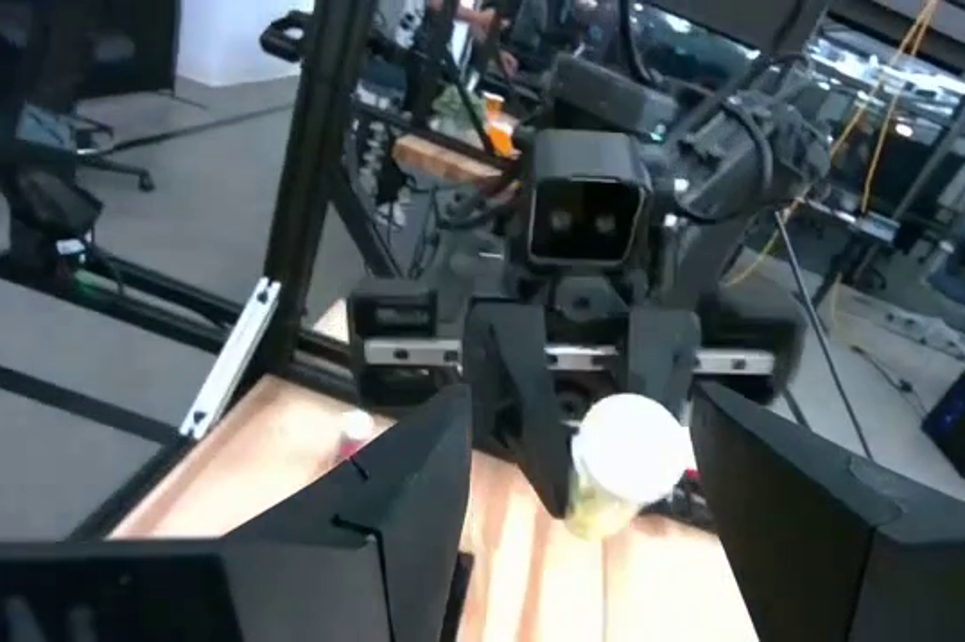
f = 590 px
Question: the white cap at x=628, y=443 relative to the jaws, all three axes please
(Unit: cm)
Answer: Right: 1.2 cm, then down: 2.6 cm, then forward: 3.0 cm.

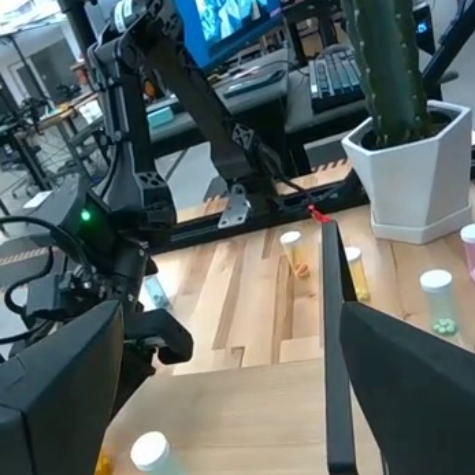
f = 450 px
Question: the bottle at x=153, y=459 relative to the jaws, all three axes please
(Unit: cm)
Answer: Left: 3.7 cm, then down: 18.7 cm, then forward: 13.6 cm.

